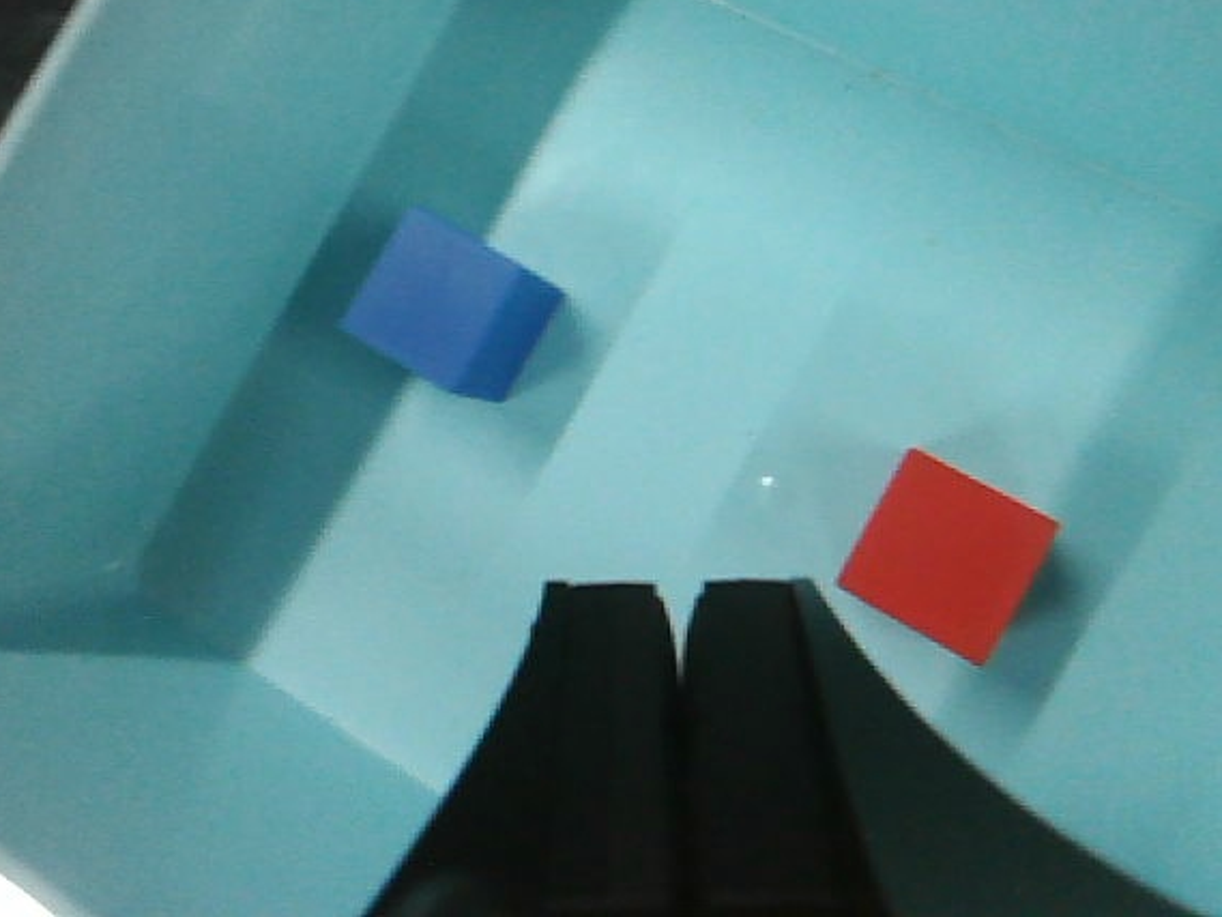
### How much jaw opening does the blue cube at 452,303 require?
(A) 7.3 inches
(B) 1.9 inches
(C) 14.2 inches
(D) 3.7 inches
(B) 1.9 inches

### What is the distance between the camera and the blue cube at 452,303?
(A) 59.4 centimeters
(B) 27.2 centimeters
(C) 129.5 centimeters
(B) 27.2 centimeters

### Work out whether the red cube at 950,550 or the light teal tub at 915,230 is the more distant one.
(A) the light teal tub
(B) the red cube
(A) the light teal tub

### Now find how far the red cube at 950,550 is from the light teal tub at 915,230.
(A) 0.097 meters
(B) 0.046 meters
(A) 0.097 meters

